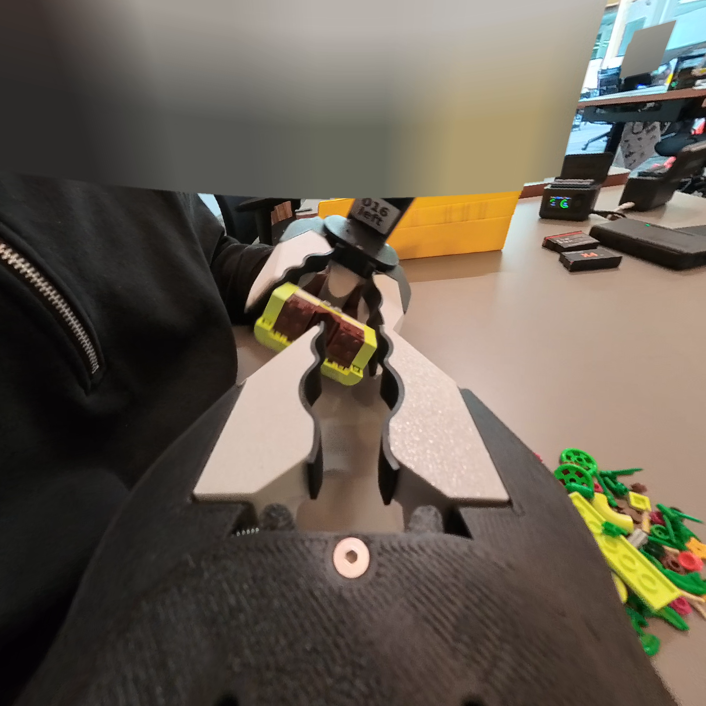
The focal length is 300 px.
estimated 3D distance, the surface at <42, 340> to the surface at <649, 107>: 2967mm
estimated 3D distance, the surface at <676, 472> to the surface at <493, 574>: 213mm
estimated 3D distance, the surface at <603, 698> to the surface at <129, 396>: 246mm
camera range to the surface at <42, 340>: 153mm
camera range to the surface at <676, 472>: 174mm
farthest of the surface at <649, 107> and the surface at <493, 574>: The surface at <649, 107>
the surface at <129, 396> z distance from camera: 201mm
